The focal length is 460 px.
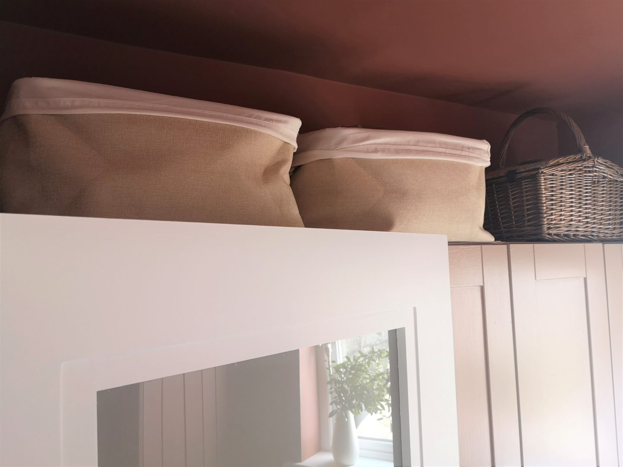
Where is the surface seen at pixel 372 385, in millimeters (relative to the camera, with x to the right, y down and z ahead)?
(81, 202, 613)

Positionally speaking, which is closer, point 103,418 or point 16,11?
point 103,418

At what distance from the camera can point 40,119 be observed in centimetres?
51

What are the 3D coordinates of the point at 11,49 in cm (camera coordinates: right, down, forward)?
(-45, -28, 70)

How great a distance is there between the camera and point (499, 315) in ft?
2.86

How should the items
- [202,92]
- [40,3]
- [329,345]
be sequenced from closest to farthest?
1. [329,345]
2. [40,3]
3. [202,92]

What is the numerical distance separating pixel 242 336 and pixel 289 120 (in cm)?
33

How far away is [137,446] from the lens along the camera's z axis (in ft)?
1.22

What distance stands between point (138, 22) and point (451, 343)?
0.71m

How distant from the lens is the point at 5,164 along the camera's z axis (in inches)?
20.1

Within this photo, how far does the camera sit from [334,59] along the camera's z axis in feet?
3.08

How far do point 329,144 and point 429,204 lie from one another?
0.20 metres

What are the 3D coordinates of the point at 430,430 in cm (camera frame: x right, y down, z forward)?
(17, 28, 66)

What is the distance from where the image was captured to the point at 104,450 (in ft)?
1.14

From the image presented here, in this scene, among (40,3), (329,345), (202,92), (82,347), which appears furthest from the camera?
(202,92)

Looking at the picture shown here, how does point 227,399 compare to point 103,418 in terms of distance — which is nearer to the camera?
point 103,418

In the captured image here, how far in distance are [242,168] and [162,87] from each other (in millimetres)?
357

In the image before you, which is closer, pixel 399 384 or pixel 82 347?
pixel 82 347

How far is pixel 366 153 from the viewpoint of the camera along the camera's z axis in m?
0.75

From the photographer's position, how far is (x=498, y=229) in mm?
1050

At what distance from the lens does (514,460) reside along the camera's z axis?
870 mm

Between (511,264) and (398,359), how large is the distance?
383mm

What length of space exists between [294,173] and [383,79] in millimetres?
426
